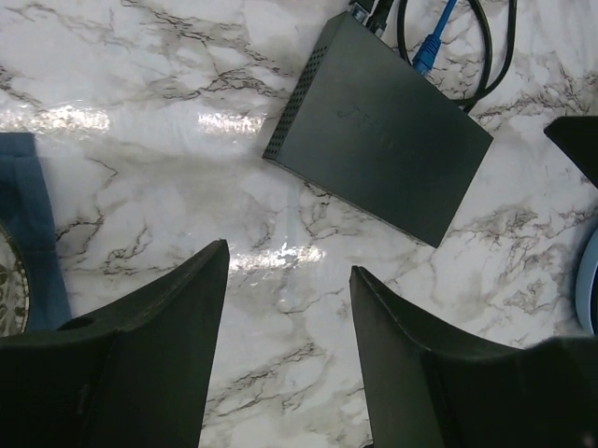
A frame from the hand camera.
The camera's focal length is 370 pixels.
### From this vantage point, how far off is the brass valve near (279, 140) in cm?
Brass valve not found.

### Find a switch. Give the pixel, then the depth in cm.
(378, 126), 24.3 cm

